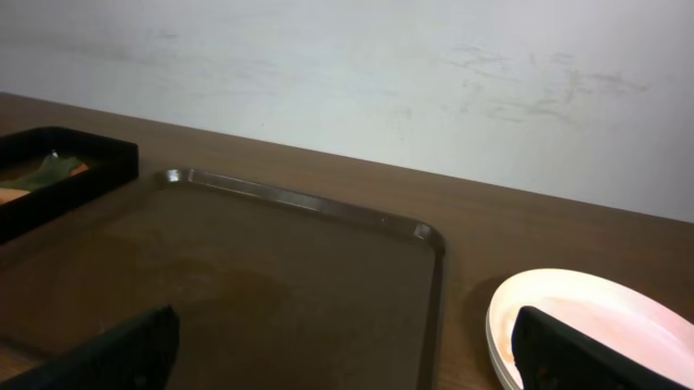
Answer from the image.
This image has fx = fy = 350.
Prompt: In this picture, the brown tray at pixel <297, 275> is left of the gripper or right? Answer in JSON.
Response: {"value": "left"}

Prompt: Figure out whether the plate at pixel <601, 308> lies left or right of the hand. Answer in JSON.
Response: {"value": "right"}

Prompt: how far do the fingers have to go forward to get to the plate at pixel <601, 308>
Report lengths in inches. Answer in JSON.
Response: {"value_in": 7.4}

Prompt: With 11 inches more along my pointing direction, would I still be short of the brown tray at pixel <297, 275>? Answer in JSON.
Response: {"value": false}

